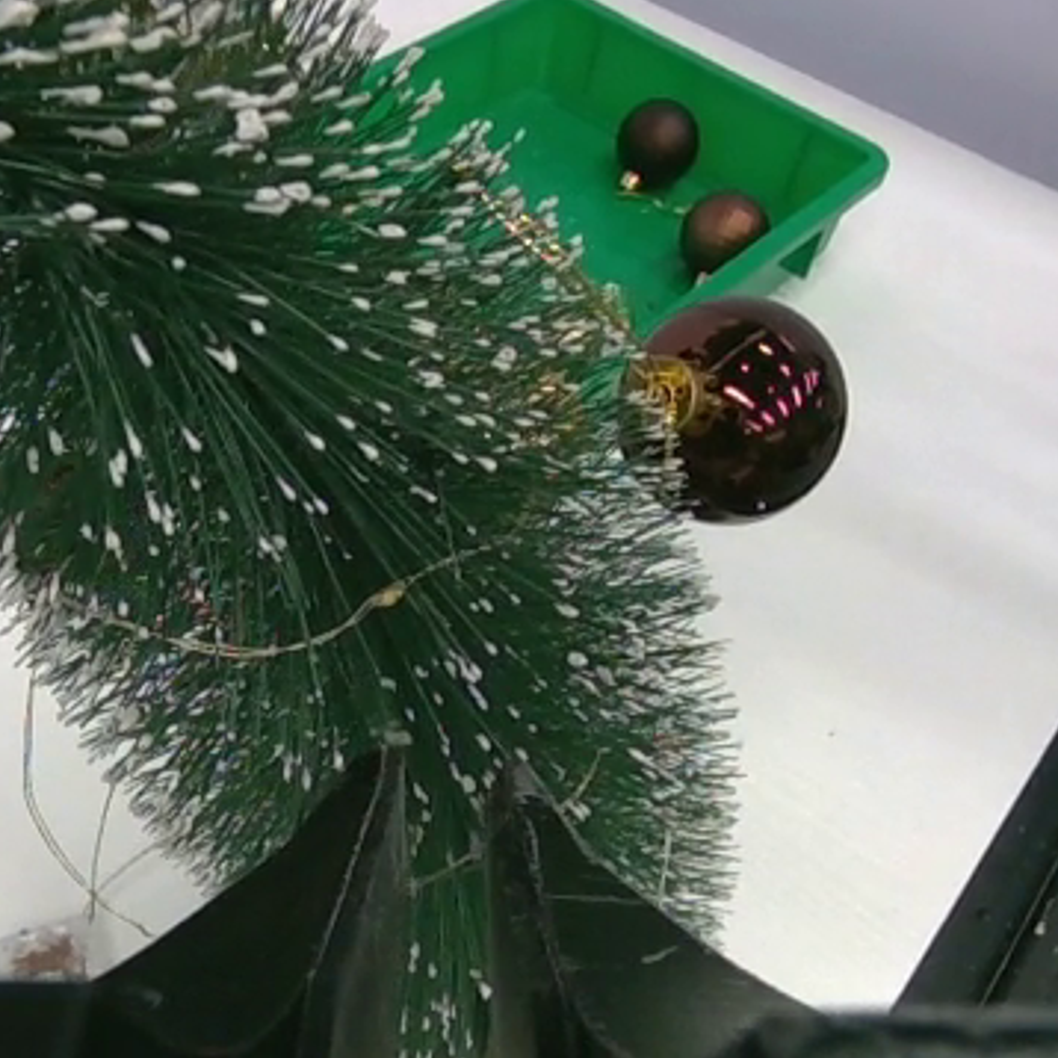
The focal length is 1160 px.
- left or right: which way must the dark red bauble seen at (734, 385) shift to be centred horizontally in the frame?
= left
- width of the glossy ball seen at (657, 143) less than 11 cm? (yes/no)
= yes
- With the glossy ball seen at (657, 143) as the destination, does the dark red bauble seen at (734, 385) travel closer to the camera or farther from the camera?
= farther
- Judging by the image, which way, down or up, should the dark red bauble seen at (734, 385) go to reach the glossy ball seen at (657, 143)?
= up
